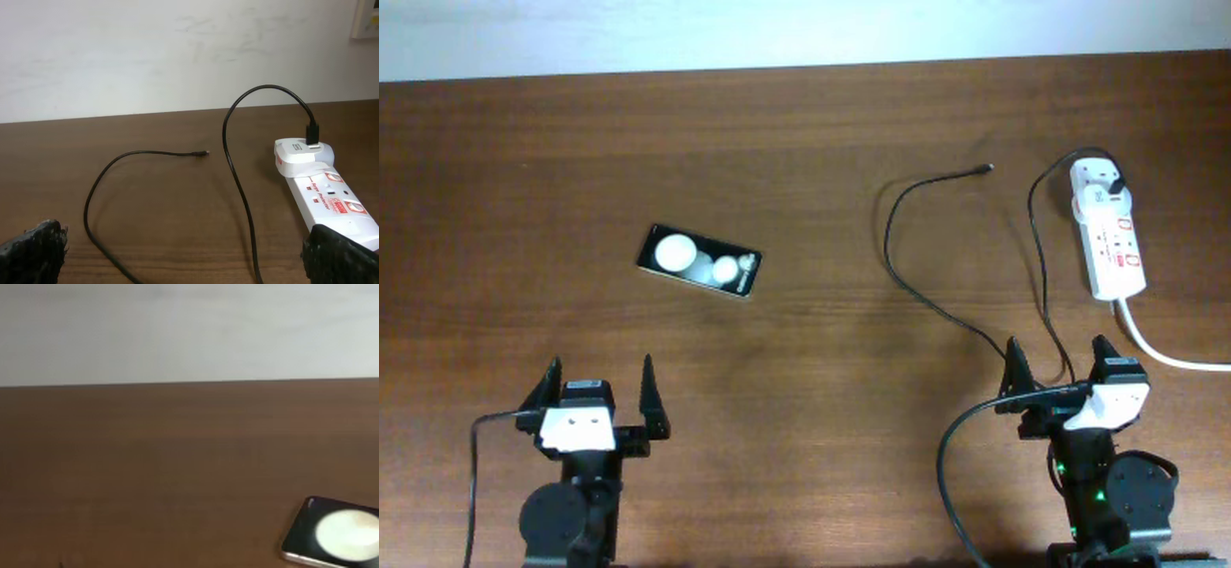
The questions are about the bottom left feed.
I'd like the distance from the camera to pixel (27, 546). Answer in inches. 15.5
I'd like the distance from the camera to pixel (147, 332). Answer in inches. 24.7
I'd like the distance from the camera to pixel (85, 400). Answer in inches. 25.2
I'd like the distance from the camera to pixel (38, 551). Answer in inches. 15.2
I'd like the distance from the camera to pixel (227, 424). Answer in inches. 20.8
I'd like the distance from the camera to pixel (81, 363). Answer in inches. 26.3
